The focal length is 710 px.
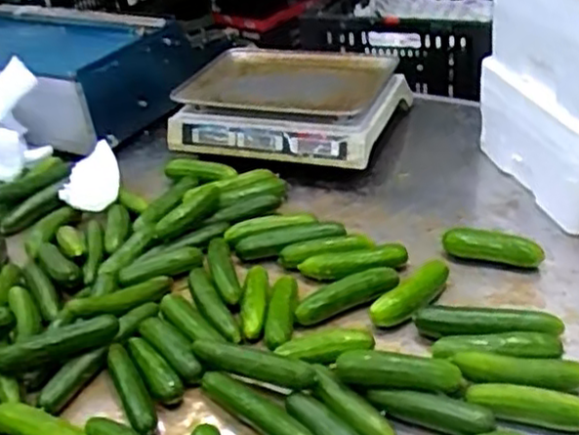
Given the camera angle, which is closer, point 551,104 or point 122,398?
point 122,398

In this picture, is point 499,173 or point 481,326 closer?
point 481,326

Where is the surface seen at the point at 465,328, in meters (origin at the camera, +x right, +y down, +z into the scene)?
(0.189, 0.120, 0.762)

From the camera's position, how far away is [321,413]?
69.7cm

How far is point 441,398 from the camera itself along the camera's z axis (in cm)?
70.0

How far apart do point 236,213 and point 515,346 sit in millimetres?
458

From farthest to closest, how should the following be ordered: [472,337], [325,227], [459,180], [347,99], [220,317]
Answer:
[347,99] > [459,180] > [325,227] > [220,317] > [472,337]

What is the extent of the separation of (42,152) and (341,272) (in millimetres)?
715

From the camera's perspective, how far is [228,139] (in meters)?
1.142

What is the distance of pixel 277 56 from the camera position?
1.285m

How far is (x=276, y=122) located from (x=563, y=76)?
17.44 inches

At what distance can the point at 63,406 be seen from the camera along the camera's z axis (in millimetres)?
770

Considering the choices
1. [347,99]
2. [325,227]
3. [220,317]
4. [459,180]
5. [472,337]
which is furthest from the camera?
[347,99]

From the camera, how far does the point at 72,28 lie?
141.6 centimetres

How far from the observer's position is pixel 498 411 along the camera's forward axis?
0.683 metres

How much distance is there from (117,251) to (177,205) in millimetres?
106

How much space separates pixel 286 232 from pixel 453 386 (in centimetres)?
34.1

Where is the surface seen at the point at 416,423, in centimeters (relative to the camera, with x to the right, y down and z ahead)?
(12.5, 20.3, 69.9)

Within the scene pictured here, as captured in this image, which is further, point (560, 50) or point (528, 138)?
point (528, 138)

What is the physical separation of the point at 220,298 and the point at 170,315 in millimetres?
65

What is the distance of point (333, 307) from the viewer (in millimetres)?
853

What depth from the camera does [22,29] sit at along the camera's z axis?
4.928ft

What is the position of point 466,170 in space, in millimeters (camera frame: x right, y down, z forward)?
(272, -72, 1086)
